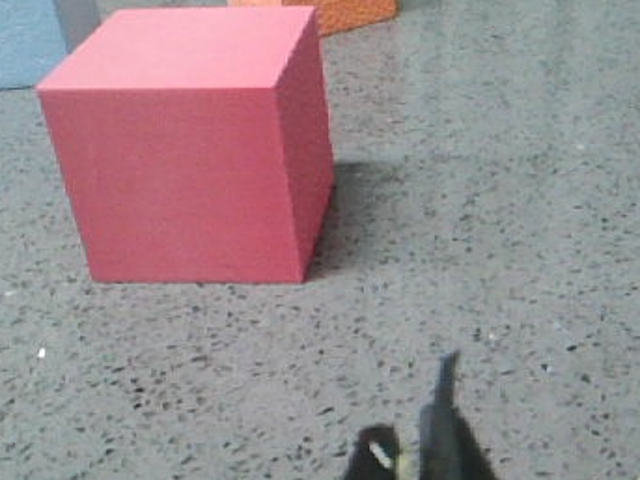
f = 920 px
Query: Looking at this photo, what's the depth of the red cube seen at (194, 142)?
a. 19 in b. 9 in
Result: b
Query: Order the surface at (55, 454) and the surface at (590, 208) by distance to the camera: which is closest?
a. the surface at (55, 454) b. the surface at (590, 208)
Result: a
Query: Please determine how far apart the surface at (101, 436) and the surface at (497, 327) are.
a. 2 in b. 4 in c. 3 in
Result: b
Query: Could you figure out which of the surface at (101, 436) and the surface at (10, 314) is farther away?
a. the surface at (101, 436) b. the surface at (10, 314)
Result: b
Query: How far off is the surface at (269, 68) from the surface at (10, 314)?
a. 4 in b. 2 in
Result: a
